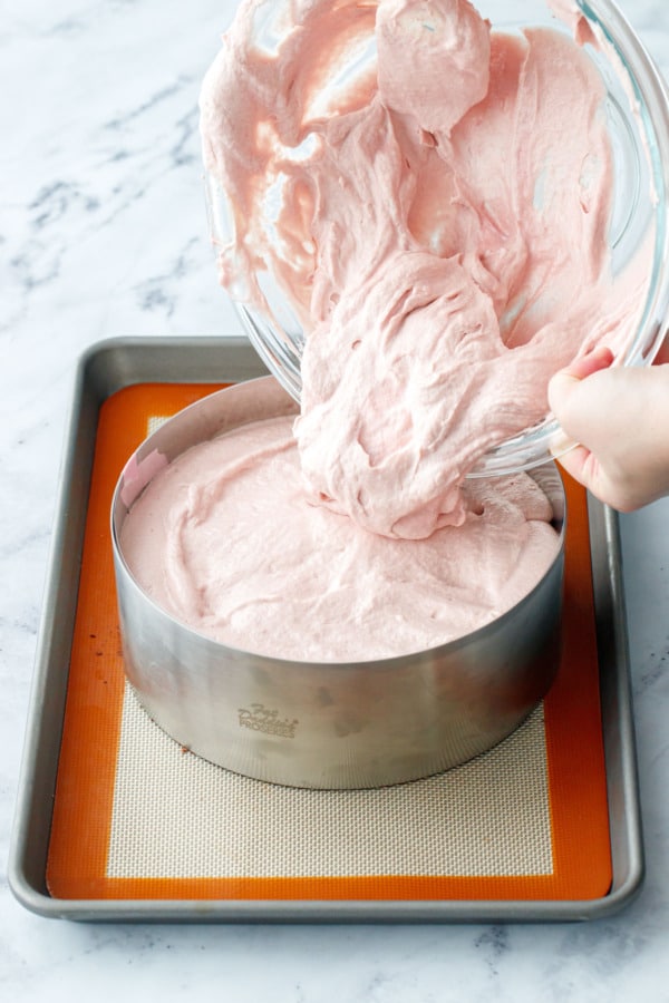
What's the range from the camera to the silicone baking mat? Report lengths in millimetres. Return JSON.
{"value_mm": 1136}
Tell me the distance between the surface at (404,325) and the baking sheet pan at (58,645). Report lengths in millimetres. Return JSON.
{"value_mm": 265}
I want to know how far the surface at (668,839) is from the silicone baking mat at (314,834). Report lengths in millimetres. Return JSON.
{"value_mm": 187}
How far is the baking sheet pan from me, looking through this camera? Report lengths in millimetres. Return JSON.
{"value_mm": 1213}
How far is it from the surface at (608,225) over to the surface at (265,78)? Report lengths in millimetres. Return JSON.
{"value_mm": 196}
How much distance separates the camera from the surface at (608,225)? Report lengths in millimetres. Return JSON.
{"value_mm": 1125}
